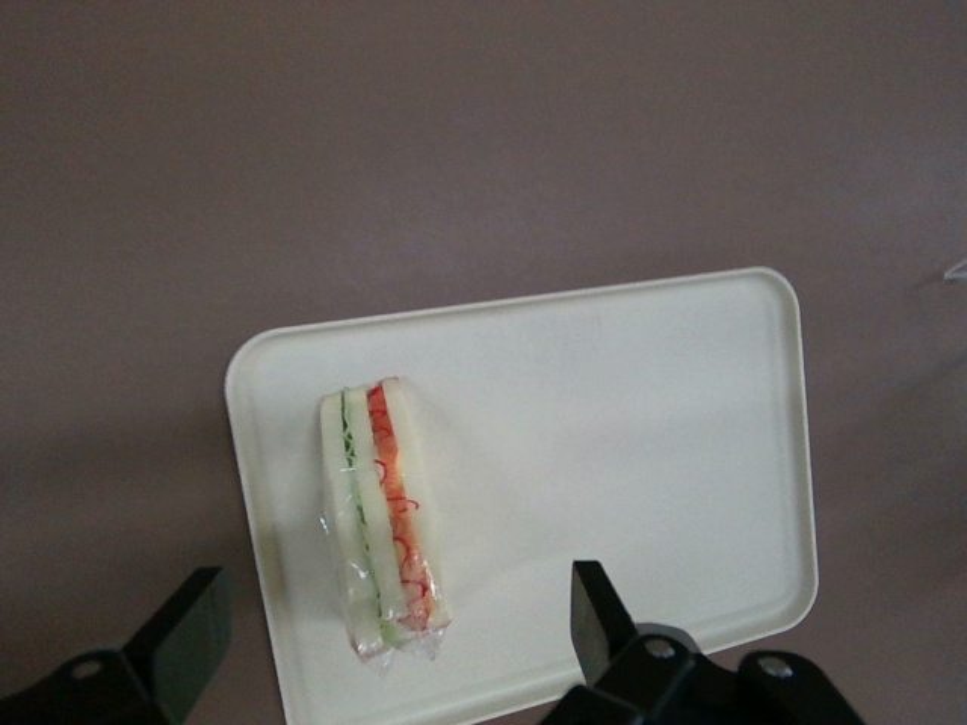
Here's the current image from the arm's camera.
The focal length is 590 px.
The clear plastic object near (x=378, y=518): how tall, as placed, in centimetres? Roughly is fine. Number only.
10

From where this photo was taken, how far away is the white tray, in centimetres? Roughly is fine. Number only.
40

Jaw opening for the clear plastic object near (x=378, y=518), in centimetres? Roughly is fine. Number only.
5

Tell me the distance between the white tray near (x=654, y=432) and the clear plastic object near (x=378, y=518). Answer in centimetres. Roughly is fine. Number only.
20

